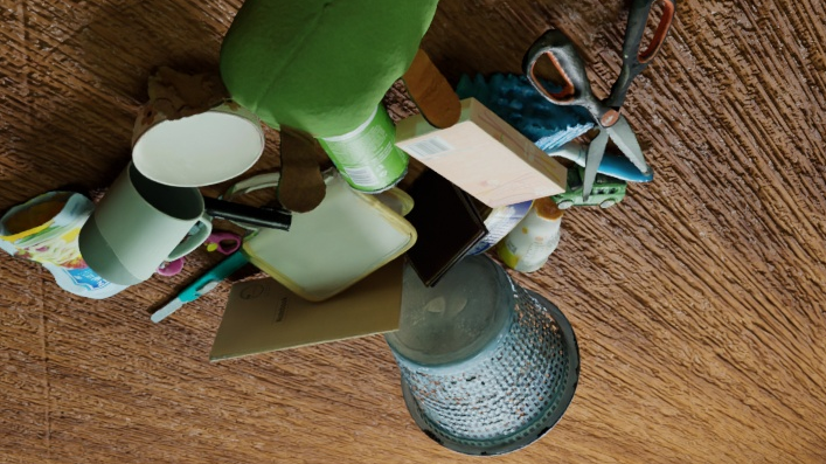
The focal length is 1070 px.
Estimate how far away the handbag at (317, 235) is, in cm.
110.8
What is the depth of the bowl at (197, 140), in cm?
92.7
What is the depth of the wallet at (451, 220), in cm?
112.4
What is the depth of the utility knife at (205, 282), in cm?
123.8
